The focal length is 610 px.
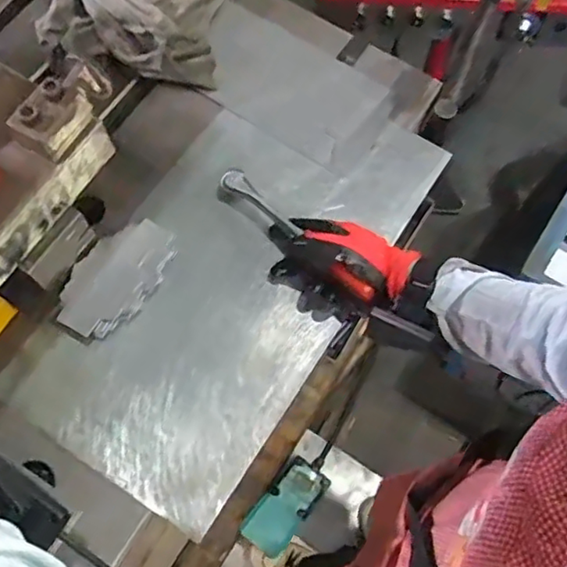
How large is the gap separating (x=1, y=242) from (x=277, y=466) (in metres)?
0.91

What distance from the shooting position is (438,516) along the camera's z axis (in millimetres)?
504

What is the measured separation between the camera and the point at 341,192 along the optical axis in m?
0.69

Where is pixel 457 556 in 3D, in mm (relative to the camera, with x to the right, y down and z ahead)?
(115, 181, 391)

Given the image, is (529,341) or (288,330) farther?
(288,330)

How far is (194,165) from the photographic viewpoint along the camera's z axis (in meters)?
0.71

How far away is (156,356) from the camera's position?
643 millimetres

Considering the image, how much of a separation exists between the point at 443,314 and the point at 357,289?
9.0 centimetres

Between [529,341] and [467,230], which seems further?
[467,230]

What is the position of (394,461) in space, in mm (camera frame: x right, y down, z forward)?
(271, 435, 1449)

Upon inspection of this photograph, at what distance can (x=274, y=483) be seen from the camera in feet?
4.24

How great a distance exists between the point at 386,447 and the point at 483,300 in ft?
3.41

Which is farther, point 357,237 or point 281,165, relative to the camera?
point 281,165

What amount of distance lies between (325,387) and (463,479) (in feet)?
2.85

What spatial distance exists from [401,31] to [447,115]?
0.62m

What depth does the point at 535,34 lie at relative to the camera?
1.20 metres

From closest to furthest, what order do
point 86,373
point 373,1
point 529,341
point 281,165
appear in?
point 529,341, point 86,373, point 281,165, point 373,1

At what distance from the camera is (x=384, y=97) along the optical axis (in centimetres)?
74.1

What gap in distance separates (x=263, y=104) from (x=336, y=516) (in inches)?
37.88

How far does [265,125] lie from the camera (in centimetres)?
72.9

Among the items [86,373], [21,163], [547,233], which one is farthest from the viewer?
[547,233]

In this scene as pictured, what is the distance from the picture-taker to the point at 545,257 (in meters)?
1.03

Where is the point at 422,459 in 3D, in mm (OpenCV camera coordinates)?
(349, 441, 1485)
